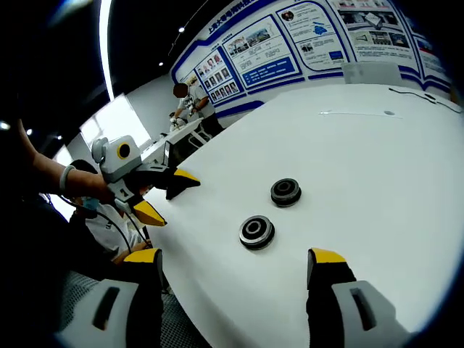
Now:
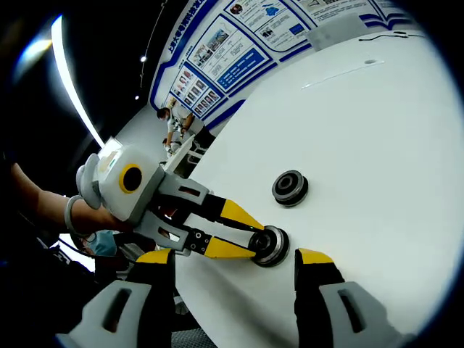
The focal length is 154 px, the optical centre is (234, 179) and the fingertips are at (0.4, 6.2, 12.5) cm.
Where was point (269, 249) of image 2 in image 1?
[257, 234]
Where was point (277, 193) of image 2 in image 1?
[274, 193]
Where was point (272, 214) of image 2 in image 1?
[265, 209]
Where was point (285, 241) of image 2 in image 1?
[271, 232]
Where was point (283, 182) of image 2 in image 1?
[282, 185]
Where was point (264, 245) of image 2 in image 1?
[253, 229]
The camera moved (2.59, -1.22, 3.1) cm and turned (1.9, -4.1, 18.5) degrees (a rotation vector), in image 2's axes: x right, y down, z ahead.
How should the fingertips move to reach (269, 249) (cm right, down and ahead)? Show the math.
Match in image 1: (257, 234)
Lens distortion: too large to triangulate
Depth by eye ≈ 13.1 cm
Right of the camera ≈ 3.3 cm
Down from the camera ≈ 6.6 cm
From the fingertips = (right, down, depth) - fingertips = (3.3, 6.6, 13.1) - (0.4, 6.2, 12.5) = (2.9, 0.4, 0.6) cm
Is that point where the fingertips would close? maybe
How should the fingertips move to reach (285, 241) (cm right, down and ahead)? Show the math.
Match in image 1: (271, 232)
Lens distortion: too large to triangulate
Depth by eye ≈ 13.1 cm
Right of the camera ≈ 4.7 cm
Down from the camera ≈ 5.9 cm
From the fingertips = (right, down, depth) - fingertips = (4.7, 5.9, 13.1) - (0.4, 6.2, 12.5) = (4.3, -0.3, 0.6) cm
Is that point where the fingertips would close? maybe
